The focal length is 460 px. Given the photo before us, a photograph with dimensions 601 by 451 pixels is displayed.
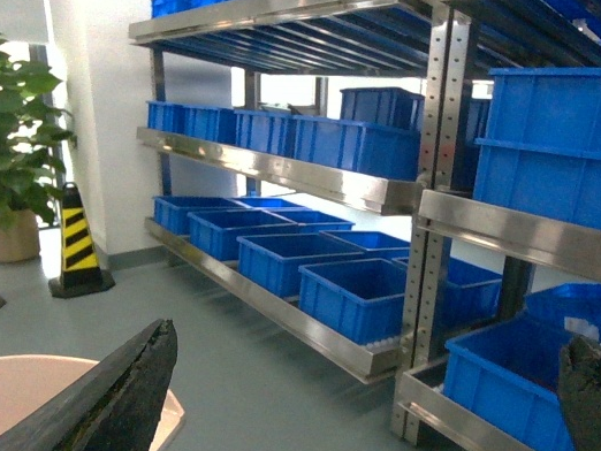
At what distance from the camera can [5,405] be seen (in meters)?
0.321

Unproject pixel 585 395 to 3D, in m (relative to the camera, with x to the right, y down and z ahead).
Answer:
(0.053, 0.032, 0.084)

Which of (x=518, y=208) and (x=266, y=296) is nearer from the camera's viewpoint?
(x=518, y=208)

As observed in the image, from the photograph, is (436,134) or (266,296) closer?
(436,134)

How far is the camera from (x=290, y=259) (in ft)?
5.988

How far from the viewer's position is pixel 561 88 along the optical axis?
94.3 centimetres

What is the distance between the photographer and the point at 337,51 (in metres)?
2.078

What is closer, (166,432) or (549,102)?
(166,432)

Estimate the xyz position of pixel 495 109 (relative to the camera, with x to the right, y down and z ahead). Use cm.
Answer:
(45.0, -26.8, 105.5)

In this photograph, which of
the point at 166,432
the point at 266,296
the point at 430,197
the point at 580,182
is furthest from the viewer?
the point at 266,296

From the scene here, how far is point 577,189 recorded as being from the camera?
935 millimetres

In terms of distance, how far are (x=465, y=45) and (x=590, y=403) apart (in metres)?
1.275

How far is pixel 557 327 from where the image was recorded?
1.508 meters

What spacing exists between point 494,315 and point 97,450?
6.861 ft

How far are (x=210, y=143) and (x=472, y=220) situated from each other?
132.4 cm

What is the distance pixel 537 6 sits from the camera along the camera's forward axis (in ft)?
3.522

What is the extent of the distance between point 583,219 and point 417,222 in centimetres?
49.8

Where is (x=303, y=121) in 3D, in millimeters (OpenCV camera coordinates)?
(10, -358, 1584)

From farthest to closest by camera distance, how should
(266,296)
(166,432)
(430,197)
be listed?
(266,296), (430,197), (166,432)

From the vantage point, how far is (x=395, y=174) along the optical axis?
1480mm

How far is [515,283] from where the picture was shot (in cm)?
179.7

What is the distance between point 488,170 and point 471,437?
2.298 feet

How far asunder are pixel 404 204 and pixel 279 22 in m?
0.774
